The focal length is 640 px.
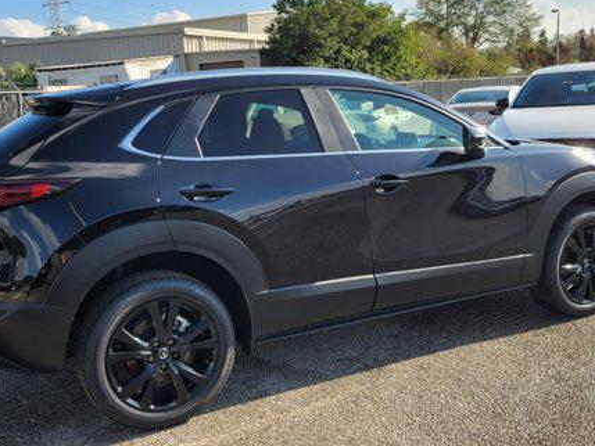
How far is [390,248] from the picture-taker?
141 inches

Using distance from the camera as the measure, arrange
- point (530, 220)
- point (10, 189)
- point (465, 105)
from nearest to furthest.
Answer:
point (10, 189), point (530, 220), point (465, 105)

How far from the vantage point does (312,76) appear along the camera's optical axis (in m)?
3.56

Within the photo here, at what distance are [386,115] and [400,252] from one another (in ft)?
2.61

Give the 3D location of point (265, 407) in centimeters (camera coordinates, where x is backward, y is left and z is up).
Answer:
(-338, 17, -97)

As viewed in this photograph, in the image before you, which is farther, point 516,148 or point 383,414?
point 516,148

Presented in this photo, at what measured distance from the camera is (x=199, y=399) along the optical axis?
3219 millimetres

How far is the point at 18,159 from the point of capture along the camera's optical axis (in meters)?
2.91

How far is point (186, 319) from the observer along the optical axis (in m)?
3.18

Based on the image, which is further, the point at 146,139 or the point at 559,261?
the point at 559,261

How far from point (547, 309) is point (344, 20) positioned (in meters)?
23.7

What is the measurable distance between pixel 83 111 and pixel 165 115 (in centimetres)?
39

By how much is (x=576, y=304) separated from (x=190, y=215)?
2.76 metres

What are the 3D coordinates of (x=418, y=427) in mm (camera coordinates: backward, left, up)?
(-3141, -583, -988)

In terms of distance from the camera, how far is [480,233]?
3870 millimetres

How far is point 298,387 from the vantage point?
11.8ft

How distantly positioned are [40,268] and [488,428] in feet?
7.26

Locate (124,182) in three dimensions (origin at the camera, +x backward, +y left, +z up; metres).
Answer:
(-2.94, 0.80, 0.19)

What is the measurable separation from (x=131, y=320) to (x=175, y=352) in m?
0.28

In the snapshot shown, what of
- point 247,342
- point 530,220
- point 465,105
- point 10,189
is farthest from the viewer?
point 465,105

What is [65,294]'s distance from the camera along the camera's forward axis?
285 cm

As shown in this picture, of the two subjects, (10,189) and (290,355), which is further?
(290,355)

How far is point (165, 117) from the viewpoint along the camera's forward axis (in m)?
3.14
